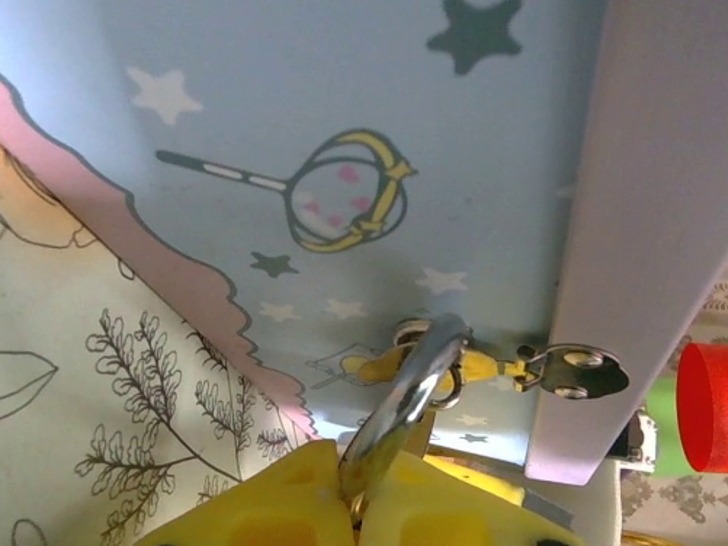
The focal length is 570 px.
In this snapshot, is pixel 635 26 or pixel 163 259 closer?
pixel 635 26

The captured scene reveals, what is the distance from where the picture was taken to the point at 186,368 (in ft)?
0.32

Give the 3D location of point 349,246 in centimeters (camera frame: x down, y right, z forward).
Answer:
(-0.3, -0.2, 7.0)

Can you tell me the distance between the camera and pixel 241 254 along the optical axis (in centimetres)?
7.6

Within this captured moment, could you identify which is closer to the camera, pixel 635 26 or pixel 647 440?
pixel 635 26

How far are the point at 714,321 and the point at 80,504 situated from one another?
0.69m

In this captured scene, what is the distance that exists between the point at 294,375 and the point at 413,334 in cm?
3.9

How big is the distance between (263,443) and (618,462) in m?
0.15

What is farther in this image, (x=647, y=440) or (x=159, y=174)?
(x=647, y=440)

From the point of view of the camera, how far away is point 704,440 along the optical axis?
0.36 meters

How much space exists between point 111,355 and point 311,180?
4.2 centimetres

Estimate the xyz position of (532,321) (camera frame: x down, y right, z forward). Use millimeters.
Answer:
(7, 23, 77)

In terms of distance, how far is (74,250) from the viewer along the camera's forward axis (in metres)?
0.07

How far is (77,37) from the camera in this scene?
0.165 ft

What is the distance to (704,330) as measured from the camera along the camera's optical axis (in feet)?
2.04

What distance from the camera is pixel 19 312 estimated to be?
0.06 m

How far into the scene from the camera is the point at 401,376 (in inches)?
3.08

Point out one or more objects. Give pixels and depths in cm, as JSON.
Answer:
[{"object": "padlock", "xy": [411, 376], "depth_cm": 7.7}, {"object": "blue tin", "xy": [385, 68], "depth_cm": 4.8}]
